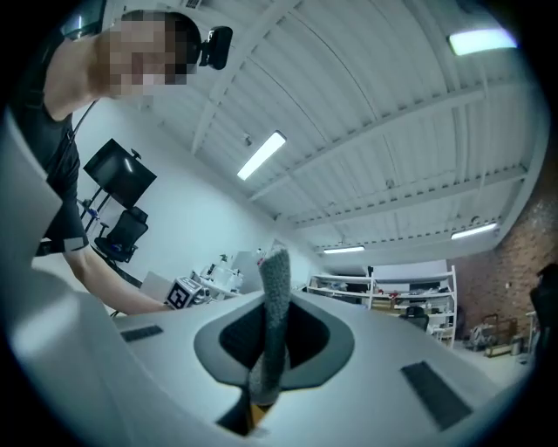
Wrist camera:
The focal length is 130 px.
What is the true 3D distance from point 267,219 to the cloth at 276,301? 334 cm
What is the true 3D distance from point 228,248 to point 313,104? 288 cm
What is the true 3D distance from point 313,272 to point 258,187? 318 cm
What is the true 3D distance from point 246,198 to point 161,244? 205 cm
How far is the cloth at 276,301 from where the picture was taken? 8 cm
Note to self: check how much farther point 313,272 is from the camera than point 246,198. 98 cm
How do point 313,104 and point 161,244 compare, which is closer to the camera? point 313,104
Point 258,187: less than 600 cm from camera? (yes/no) yes
